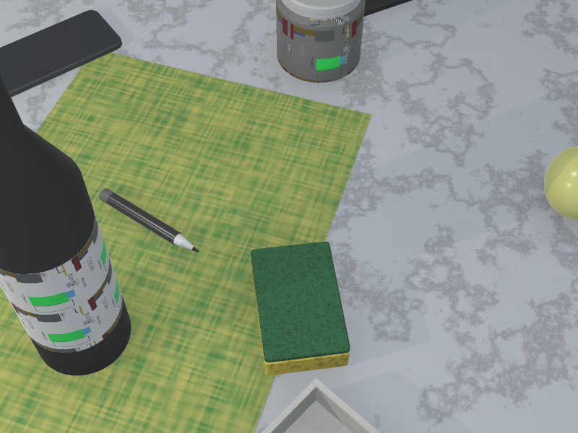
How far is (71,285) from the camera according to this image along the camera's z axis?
0.528 meters

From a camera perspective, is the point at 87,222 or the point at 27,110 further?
the point at 27,110

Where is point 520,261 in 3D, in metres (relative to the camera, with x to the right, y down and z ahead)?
(0.200, 0.039, 0.688)

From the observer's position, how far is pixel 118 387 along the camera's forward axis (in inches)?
24.34

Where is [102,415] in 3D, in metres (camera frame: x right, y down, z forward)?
(-0.141, 0.151, 0.605)

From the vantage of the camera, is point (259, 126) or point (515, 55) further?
point (515, 55)

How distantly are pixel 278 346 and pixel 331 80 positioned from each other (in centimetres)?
31.5

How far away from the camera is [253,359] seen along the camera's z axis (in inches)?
24.91

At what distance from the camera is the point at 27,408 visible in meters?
0.609

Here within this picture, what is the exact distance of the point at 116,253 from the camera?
2.270ft

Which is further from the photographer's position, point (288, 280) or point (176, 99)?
point (176, 99)

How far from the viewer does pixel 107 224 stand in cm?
71.0

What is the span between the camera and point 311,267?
25.53 inches

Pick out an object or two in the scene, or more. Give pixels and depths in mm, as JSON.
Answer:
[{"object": "sponge", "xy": [299, 308], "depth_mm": 626}]

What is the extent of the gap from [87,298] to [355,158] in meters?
0.309

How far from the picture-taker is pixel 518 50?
2.770 feet

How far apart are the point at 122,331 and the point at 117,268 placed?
0.254 ft

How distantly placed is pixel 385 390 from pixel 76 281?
0.251 m
